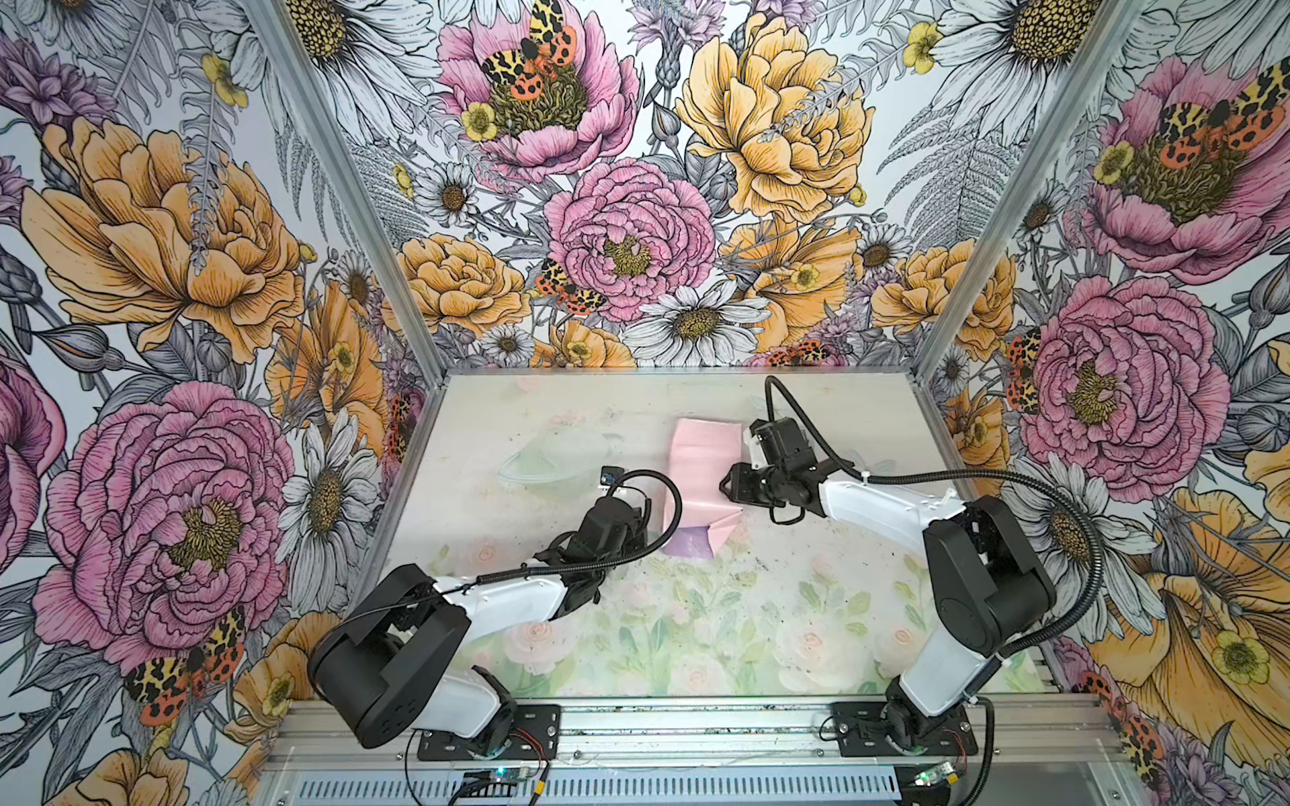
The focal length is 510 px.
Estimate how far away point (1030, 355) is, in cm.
93.0
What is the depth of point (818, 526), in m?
0.980
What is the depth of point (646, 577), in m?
0.915
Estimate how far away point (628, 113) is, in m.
0.857
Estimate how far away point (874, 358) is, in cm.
127.8
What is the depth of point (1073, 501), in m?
0.833
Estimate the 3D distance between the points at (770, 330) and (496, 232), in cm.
63.5
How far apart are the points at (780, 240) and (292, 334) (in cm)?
87.9
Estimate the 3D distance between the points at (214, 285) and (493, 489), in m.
0.551
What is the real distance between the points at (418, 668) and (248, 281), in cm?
60.8
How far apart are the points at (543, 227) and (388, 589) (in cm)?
75.4
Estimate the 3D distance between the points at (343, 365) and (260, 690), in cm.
52.0
